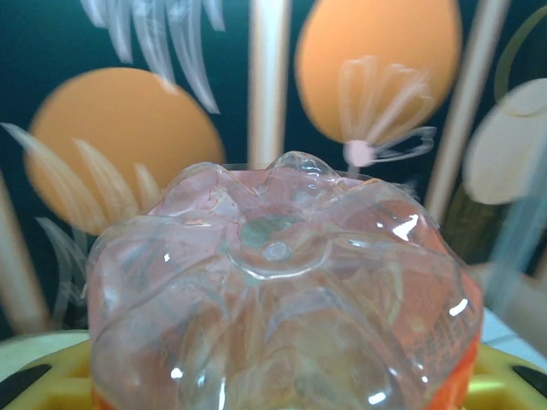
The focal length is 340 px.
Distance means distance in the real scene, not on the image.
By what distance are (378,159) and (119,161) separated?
0.392 m

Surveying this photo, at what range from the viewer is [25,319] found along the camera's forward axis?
1.577 ft

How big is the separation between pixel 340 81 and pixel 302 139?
97 mm

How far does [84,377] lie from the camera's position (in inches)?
2.48

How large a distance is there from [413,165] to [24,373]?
61.1cm

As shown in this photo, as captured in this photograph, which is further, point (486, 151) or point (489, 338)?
point (489, 338)

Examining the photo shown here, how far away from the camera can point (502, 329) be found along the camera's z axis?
0.760 meters

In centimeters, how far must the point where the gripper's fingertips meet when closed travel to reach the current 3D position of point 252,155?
40.4

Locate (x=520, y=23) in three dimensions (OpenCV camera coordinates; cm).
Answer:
(39.4, -29.0, 53.0)

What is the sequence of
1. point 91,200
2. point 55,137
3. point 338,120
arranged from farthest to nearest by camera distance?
1. point 338,120
2. point 91,200
3. point 55,137

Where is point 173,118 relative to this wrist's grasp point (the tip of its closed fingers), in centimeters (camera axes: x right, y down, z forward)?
(-12.5, -14.6, 33.3)

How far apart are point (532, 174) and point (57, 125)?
0.853m

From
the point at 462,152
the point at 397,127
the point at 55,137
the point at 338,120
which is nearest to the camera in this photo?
the point at 55,137

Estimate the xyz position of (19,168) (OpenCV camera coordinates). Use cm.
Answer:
(-29.7, -4.5, 39.4)

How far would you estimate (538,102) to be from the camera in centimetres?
61.7

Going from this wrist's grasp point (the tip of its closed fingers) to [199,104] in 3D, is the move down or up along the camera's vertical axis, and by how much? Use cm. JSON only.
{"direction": "up", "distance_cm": 16.4}

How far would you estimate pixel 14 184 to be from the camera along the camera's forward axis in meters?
0.400

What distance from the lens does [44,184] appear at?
0.410 m

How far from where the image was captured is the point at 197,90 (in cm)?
42.1

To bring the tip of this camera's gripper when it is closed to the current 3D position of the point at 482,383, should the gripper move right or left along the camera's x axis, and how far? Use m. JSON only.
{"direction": "right", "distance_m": 0.036}

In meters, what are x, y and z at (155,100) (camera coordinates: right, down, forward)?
(-0.141, -0.130, 0.411)

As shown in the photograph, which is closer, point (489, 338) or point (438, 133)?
point (438, 133)

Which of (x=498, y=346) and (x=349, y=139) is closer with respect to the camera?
(x=349, y=139)

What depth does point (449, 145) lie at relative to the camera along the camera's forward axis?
59.5cm

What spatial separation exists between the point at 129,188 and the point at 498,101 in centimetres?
62.4

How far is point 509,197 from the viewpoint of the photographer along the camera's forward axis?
71.6 cm

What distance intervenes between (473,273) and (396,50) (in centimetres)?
58.2
